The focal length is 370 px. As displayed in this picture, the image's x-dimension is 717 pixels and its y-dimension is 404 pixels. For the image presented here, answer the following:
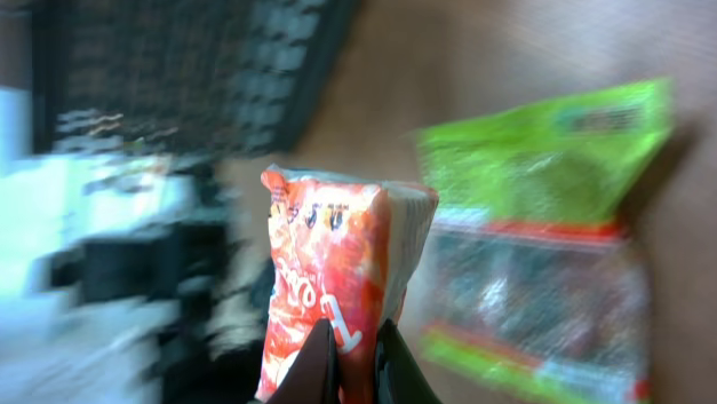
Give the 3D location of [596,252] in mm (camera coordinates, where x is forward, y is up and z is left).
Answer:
(175, -24, -113)

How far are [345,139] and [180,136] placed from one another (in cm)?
18.2

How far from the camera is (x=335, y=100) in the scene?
0.420 m

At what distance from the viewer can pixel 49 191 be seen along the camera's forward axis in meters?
2.323

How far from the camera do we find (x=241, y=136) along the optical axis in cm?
44.5

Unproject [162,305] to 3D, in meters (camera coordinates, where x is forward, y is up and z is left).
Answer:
(2.834, -0.791, 1.503)

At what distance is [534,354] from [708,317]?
7.6cm

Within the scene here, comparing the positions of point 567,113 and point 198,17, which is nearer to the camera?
point 567,113

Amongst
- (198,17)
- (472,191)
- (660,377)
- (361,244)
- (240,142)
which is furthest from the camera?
(240,142)

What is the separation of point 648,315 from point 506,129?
0.117m

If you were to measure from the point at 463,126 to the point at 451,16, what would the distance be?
0.120 meters

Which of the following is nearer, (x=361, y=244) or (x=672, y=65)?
(x=361, y=244)

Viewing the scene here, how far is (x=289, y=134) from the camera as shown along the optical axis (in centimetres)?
47.4

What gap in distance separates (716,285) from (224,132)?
427mm

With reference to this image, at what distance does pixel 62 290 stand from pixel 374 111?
9.854ft

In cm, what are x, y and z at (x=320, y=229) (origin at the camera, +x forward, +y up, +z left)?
(9.7, -0.7, 1.0)

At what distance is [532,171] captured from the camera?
19.8 cm

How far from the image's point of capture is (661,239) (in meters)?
0.178

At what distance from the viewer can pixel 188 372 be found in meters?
0.311

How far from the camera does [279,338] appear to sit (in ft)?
0.379

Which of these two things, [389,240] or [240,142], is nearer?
[389,240]

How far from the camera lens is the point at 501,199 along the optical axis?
8.48 inches

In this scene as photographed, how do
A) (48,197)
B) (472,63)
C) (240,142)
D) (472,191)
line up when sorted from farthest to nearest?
1. (48,197)
2. (240,142)
3. (472,63)
4. (472,191)
